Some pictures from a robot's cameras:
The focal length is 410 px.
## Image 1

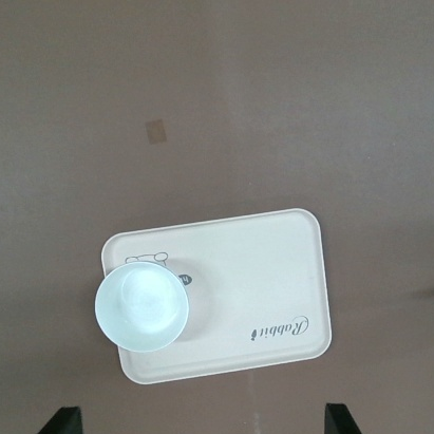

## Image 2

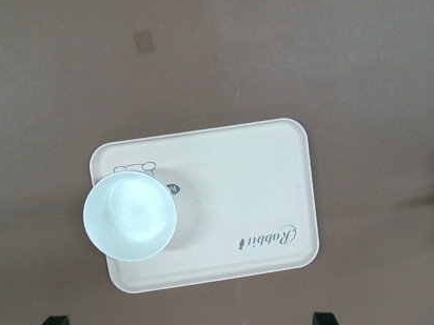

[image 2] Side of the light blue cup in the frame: left.
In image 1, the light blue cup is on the left.
